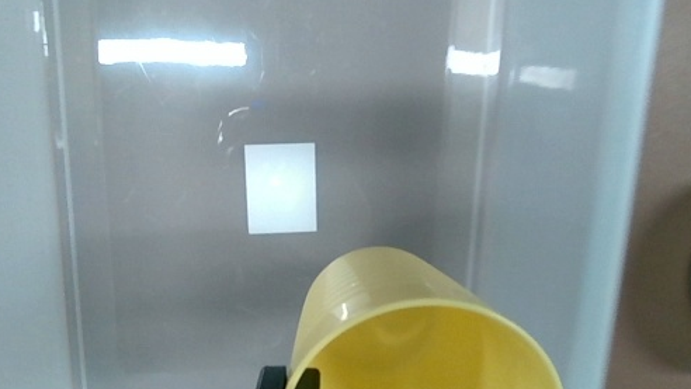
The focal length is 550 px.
gripper opening for the white label = 0.037 metres
nearer the camera, the cup or the white label = the cup
the white label located at (281, 187) to the cup located at (431, 377) dist = 0.119 metres
